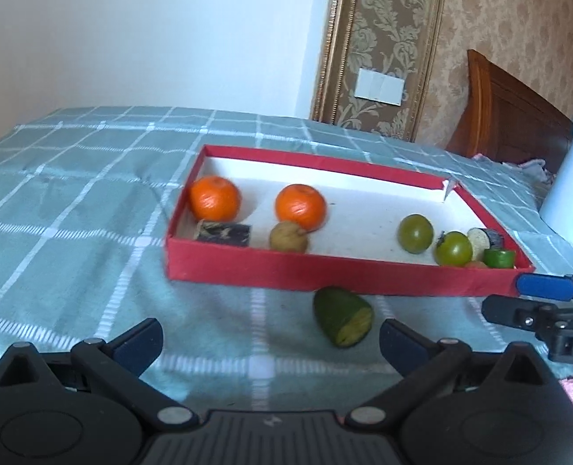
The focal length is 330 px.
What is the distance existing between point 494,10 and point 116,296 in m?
1.550

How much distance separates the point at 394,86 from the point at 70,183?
92.9cm

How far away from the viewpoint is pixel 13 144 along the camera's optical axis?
0.377 meters

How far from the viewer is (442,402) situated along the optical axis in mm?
61

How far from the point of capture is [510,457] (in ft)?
0.125

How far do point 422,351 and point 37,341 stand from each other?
7.53 inches

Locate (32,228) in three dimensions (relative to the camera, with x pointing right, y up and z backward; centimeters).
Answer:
(-21.7, 0.5, -22.2)

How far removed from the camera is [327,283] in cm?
21.7

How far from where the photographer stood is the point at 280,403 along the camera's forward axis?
0.147m

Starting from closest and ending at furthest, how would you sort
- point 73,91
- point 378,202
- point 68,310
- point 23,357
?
point 23,357 < point 68,310 < point 378,202 < point 73,91

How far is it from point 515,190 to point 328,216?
1.820 ft

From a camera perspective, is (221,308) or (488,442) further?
(221,308)

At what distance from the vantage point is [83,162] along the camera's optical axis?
345 millimetres

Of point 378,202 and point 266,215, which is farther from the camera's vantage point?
point 378,202

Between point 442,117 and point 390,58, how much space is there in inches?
15.26

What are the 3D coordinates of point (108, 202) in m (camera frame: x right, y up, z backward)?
(-0.165, 0.029, -0.276)

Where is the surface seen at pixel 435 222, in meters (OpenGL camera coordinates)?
(0.173, 0.012, -0.354)

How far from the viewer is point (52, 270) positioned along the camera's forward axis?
0.190 metres

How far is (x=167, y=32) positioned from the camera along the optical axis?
0.703 m

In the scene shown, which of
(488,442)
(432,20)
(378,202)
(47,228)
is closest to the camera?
(488,442)

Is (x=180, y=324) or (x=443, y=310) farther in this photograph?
(x=443, y=310)

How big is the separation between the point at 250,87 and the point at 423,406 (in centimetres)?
92.7

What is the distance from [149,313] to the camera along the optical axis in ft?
0.590
